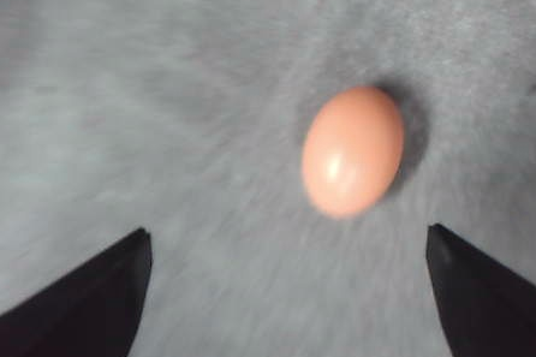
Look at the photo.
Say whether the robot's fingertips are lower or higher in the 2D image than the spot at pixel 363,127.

Lower

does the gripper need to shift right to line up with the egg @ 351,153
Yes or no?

Yes

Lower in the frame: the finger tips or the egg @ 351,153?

The finger tips

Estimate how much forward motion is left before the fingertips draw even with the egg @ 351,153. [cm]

10.5 centimetres

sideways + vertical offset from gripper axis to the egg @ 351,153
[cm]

2.6 centimetres right, 2.7 centimetres down

